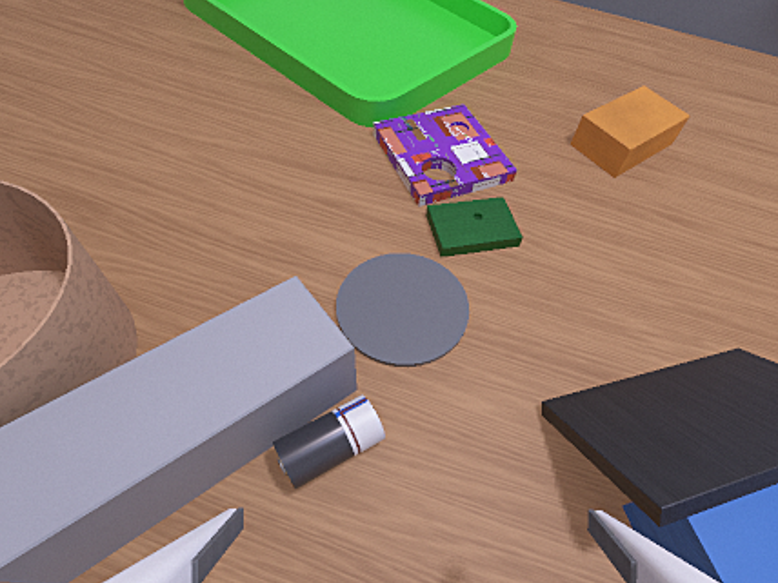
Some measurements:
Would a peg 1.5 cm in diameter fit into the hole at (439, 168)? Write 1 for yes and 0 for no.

1

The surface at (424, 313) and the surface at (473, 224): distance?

8.2 cm

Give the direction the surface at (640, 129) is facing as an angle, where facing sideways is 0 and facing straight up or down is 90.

89 degrees

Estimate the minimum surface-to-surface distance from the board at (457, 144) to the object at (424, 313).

5.0 cm

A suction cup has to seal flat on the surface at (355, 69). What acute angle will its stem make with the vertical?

0 degrees

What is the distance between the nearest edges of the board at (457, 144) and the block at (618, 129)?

7.4 cm

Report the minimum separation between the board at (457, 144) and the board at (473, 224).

1.0 cm

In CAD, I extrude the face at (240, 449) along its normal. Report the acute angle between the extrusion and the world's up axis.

90 degrees

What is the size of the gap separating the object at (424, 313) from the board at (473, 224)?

0.8 cm

